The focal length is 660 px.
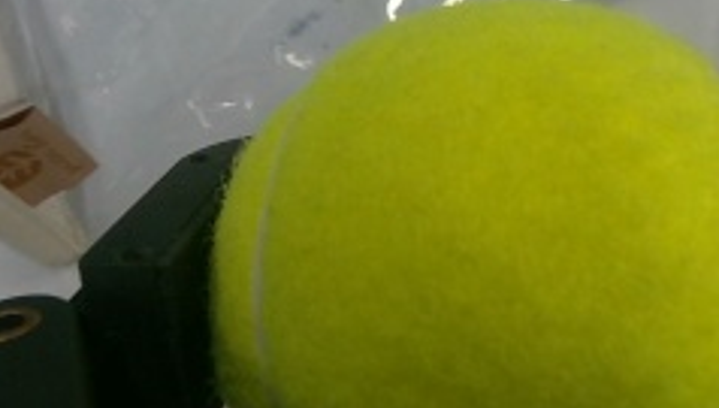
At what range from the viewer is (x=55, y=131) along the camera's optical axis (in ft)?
0.501

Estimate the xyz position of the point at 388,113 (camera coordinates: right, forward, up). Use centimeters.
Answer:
(0.3, 7.1, 1.0)

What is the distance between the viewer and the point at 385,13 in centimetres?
19.6

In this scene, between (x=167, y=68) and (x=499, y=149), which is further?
(x=167, y=68)

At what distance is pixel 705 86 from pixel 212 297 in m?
0.062

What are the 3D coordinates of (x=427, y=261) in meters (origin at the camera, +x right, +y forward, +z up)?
(0.007, 0.064, -0.006)

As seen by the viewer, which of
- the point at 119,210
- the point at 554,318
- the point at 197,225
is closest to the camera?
the point at 554,318

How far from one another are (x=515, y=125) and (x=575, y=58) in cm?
1.2

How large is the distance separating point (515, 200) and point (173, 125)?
0.507 feet

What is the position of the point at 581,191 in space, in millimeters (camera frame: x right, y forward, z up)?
(22, 63, 1)

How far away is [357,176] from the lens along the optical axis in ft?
0.225

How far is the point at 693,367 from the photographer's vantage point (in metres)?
0.059

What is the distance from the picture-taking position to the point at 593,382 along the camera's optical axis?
0.192 ft

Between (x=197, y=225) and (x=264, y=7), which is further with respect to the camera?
(x=264, y=7)

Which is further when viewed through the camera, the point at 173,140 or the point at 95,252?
the point at 173,140

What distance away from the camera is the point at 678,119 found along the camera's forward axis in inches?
2.61

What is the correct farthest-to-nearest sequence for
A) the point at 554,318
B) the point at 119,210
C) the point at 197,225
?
the point at 119,210, the point at 197,225, the point at 554,318

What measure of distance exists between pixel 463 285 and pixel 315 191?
19 millimetres

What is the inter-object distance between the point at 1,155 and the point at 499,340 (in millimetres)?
127

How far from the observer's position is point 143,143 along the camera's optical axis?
0.200 metres

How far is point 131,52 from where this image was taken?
20.9 centimetres

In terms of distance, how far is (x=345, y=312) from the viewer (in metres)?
0.066

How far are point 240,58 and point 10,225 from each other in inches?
3.00
